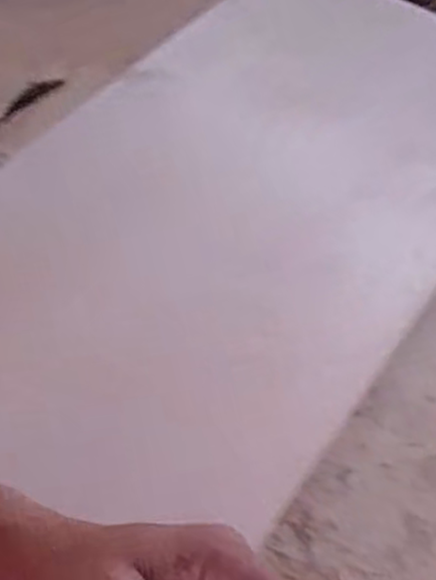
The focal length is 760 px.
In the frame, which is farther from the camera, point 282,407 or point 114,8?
point 114,8

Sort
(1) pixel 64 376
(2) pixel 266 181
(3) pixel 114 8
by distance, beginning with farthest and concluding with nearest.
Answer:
1. (3) pixel 114 8
2. (2) pixel 266 181
3. (1) pixel 64 376

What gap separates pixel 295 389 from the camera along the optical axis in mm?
850

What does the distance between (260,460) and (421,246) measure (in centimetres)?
31.7

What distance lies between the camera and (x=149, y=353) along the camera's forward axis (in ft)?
3.000

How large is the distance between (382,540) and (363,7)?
777 millimetres

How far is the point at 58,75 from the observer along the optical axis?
115.0 cm

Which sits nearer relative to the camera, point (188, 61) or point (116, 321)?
point (116, 321)

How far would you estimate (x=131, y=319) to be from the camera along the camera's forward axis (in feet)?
3.020

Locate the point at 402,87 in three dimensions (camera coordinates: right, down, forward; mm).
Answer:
(249, -273, 1115)

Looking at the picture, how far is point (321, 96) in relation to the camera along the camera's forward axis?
1.140 meters

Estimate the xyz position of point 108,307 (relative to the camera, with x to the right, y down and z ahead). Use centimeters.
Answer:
(-13.5, 2.2, 92.5)

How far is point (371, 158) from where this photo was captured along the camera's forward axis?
1.067m

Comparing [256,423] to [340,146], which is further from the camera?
[340,146]

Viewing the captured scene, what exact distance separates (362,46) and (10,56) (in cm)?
51.1

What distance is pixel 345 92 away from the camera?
1141mm

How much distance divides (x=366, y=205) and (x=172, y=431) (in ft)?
1.241

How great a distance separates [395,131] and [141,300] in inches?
16.92

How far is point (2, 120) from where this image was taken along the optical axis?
3.546 feet

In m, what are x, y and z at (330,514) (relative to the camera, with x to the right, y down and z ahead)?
(0.116, 0.233, 0.779)

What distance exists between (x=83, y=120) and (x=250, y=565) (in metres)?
0.815

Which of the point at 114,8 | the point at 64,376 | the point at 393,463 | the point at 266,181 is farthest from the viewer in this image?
the point at 114,8

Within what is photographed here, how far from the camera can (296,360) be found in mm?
857
